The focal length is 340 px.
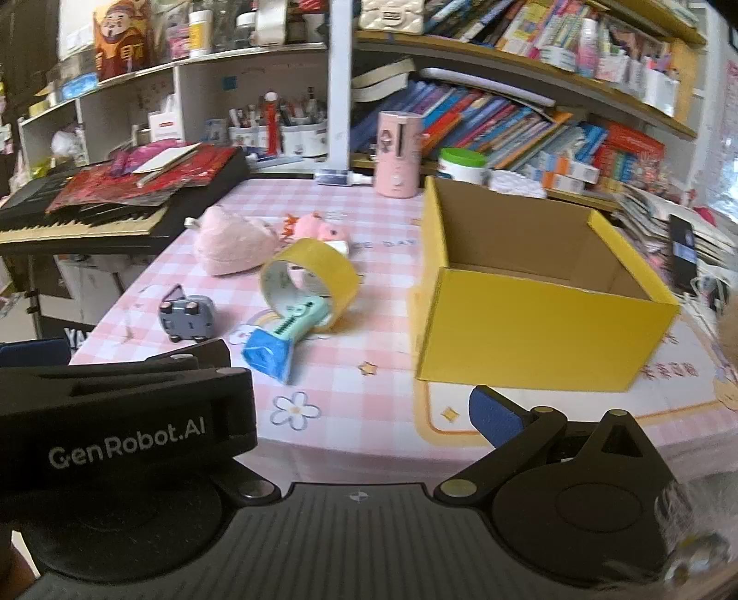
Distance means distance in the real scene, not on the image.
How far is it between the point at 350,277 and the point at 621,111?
3.292ft

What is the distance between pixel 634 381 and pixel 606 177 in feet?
2.25

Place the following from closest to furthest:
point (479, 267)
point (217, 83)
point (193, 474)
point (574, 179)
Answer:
point (193, 474), point (479, 267), point (574, 179), point (217, 83)

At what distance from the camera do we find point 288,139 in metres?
0.81

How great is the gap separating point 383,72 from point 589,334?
25.33 inches

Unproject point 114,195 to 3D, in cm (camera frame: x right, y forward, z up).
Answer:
(-44.9, 50.4, 20.6)

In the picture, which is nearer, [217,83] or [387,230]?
[387,230]

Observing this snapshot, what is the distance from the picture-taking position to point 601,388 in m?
0.28

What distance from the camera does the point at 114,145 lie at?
84.3 cm

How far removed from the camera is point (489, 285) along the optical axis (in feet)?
0.74

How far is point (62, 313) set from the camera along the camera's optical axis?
140.2 centimetres

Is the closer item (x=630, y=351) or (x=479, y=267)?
(x=630, y=351)

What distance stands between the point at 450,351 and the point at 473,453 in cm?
8.4

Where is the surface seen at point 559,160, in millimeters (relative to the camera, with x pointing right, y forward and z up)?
(466, 636, 333)

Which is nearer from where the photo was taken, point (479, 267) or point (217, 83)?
point (479, 267)

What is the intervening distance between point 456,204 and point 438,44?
0.41m

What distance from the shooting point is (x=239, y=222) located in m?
0.39

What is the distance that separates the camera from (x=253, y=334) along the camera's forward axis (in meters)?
0.30

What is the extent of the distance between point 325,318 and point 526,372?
19.6cm

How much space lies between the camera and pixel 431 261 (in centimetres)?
28.7

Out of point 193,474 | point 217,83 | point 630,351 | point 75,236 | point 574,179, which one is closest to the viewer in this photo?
point 193,474

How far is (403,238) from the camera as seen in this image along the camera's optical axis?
50.1 cm

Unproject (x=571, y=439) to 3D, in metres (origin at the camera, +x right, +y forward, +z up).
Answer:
(0.060, 0.077, -0.037)
